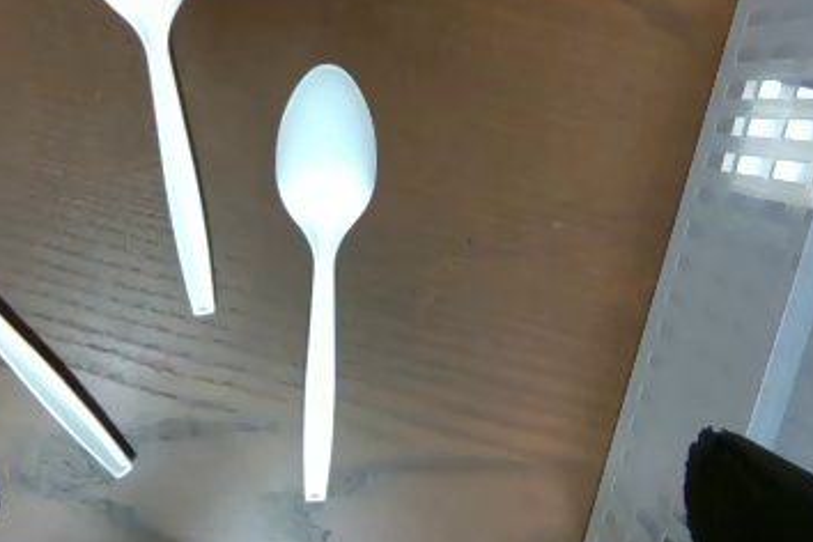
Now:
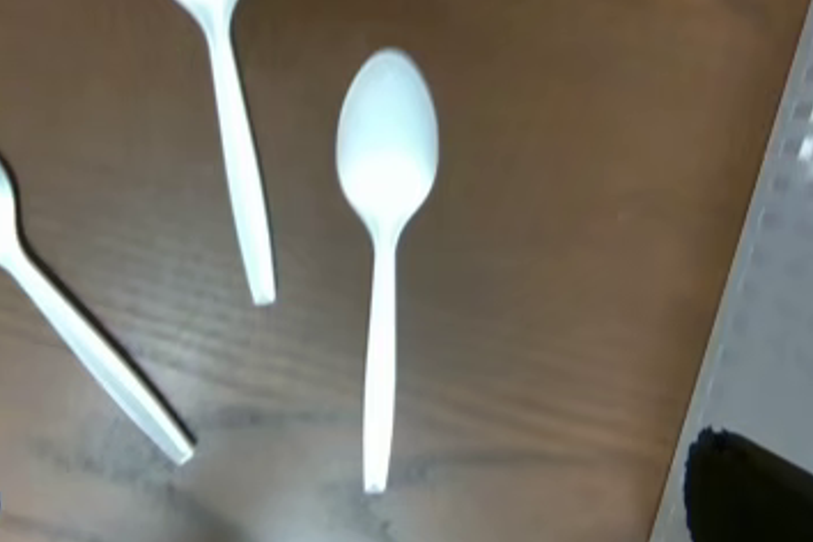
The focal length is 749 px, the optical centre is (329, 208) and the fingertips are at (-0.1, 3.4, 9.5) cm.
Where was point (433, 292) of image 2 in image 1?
[371, 300]
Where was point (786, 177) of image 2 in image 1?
[710, 190]
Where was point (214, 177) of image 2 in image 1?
[152, 187]
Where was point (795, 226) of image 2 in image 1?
[718, 236]
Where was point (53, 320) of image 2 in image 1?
out of view
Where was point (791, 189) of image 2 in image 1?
[714, 201]
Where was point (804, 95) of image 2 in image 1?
[726, 111]
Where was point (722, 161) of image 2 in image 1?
[651, 172]
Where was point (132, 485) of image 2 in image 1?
[68, 501]
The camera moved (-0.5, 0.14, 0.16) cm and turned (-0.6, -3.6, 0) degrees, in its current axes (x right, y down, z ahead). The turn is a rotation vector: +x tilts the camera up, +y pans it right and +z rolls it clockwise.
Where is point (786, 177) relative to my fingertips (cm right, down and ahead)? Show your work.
Match in image 1: (710, 190)
Lens distortion: small, but the parallax is too slight for a reliable depth
Depth by eye ≈ 26.8 cm
Right of the camera ≈ 16.6 cm
Down from the camera ≈ -1.1 cm
Offset = (right, down, depth) − fingertips = (16.6, -1.1, 26.8) − (-0.1, 3.4, 9.5) = (16.7, -4.5, 17.3) cm
Would closing now pinch that exact spot? no
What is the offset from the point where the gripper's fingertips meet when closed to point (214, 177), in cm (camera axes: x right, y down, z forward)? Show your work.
Match in image 1: (152, 187)
Lens distortion: small
Without the rotation = (152, 187) rotated by (0.6, 3.6, 0) degrees = (201, 179)
Shift in x = 201 − 214 = -13 px
Pixels from centre = 201 − 329 = -128 px
Depth = (focal length × move right − pixels from centre × move ahead) ÷ shift = (749 × (-0.5) − (-128) × 0.16) ÷ (-13) = (-374.5 − (-20.48)) ÷ (-13) = -354.02 ÷ (-13) = 27.2 cm
Right of the camera = (x − centre x) × depth ÷ focal length = (214 − 329) × 27.2 ÷ 749 = -4.2 cm
Down from the camera = (y − centre y) × depth ÷ focal length = (177 − 208) × 27.2 ÷ 749 = -1.1 cm
Offset = (right, down, depth) − fingertips = (-4.2, -1.1, 27.2) − (-0.1, 3.4, 9.5) = (-4.1, -4.5, 17.7) cm
Would closing now pinch that exact spot? no
